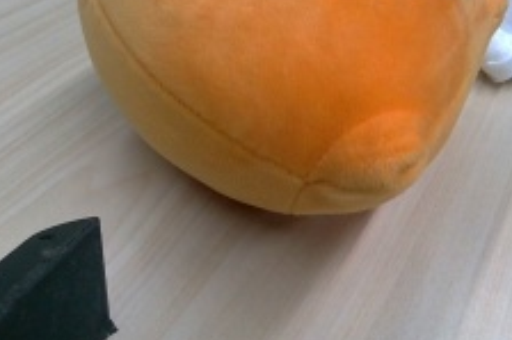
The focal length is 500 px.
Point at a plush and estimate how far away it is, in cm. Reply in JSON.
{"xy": [282, 60], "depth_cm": 12.3}
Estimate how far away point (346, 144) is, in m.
0.126
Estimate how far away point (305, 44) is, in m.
0.123
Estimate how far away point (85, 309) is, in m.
0.086
